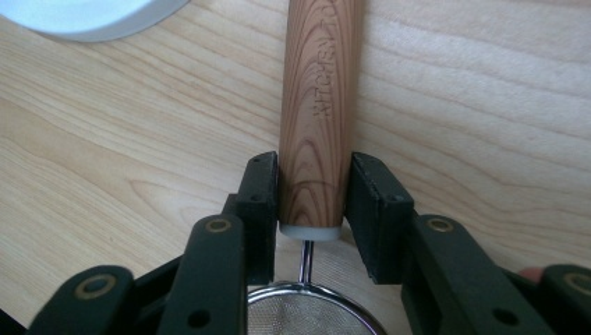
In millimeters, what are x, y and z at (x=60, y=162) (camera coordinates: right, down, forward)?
(-125, -2, 160)

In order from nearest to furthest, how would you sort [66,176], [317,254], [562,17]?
[562,17] < [317,254] < [66,176]

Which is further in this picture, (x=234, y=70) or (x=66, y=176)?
(x=66, y=176)

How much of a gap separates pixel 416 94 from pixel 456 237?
0.177ft

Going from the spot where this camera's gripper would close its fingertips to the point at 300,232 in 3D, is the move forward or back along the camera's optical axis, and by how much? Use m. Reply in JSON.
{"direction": "back", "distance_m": 0.025}

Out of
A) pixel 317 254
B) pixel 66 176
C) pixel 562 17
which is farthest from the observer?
pixel 66 176

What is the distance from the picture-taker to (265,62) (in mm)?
116

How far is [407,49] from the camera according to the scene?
10.0cm

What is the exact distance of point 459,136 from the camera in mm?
98

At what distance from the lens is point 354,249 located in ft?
0.378

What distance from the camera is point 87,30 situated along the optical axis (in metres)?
0.128

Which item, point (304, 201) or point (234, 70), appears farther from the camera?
point (234, 70)

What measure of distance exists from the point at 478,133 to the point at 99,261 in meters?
0.186

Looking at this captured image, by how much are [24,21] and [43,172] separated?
7.6 centimetres

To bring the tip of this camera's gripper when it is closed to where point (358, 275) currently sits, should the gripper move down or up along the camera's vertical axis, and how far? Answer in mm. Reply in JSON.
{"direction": "down", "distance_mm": 35}

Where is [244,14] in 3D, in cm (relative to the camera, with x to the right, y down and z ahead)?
(-1.9, -5.9, 11.6)

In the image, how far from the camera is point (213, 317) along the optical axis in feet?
0.154

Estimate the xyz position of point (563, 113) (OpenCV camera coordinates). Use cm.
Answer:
(8.0, -1.6, 8.9)

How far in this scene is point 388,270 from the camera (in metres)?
0.076

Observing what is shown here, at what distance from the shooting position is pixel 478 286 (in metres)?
0.052

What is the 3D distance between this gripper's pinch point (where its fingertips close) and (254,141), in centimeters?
3.2

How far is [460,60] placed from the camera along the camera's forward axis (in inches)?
3.75

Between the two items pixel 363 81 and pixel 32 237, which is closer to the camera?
pixel 363 81

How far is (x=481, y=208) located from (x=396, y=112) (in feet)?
0.139

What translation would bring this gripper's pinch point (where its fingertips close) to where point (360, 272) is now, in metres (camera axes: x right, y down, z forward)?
(0.016, 0.034, 0.003)

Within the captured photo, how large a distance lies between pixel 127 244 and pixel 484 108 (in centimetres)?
16.6

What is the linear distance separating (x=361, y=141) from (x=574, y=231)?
0.229ft
